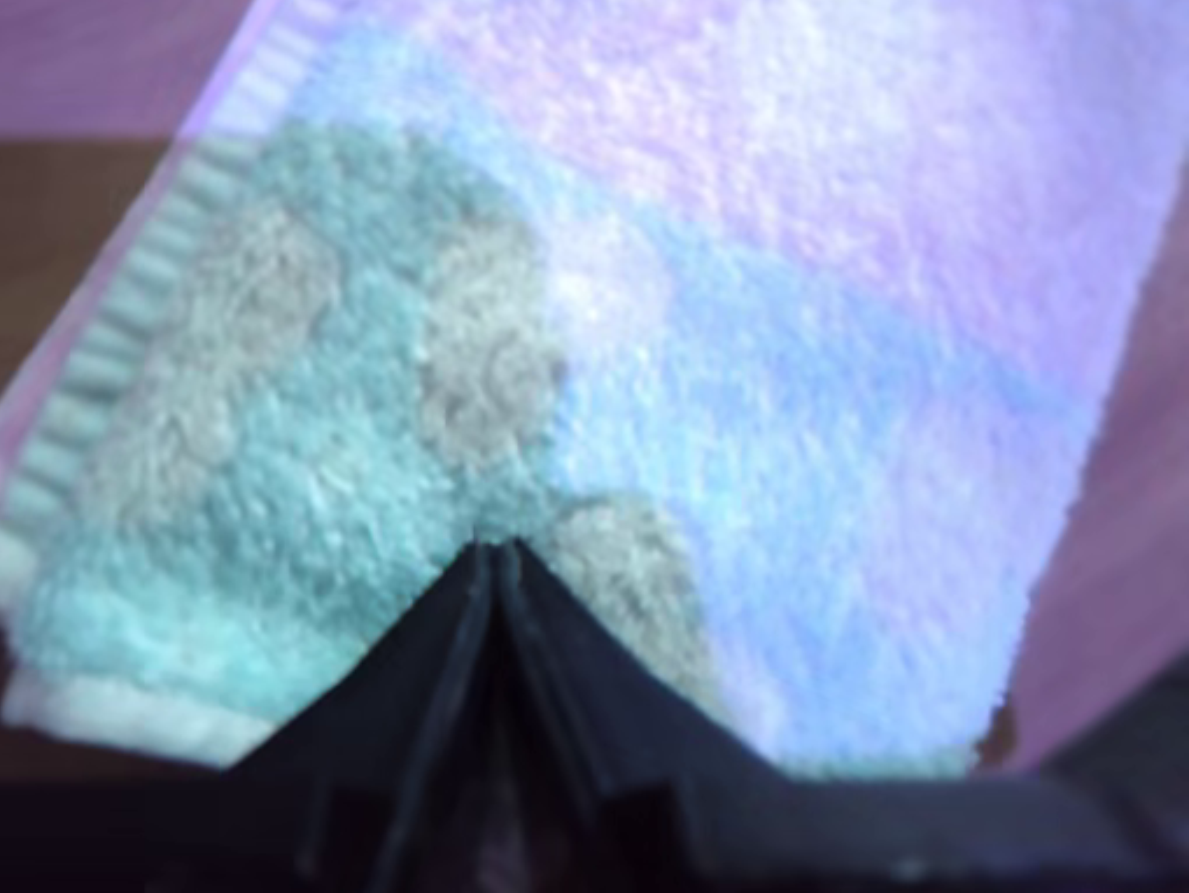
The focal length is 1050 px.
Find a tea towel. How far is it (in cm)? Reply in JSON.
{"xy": [677, 194], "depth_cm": 13.8}
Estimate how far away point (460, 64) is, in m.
0.138
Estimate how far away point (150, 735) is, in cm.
11.7
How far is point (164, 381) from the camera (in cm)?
12.3
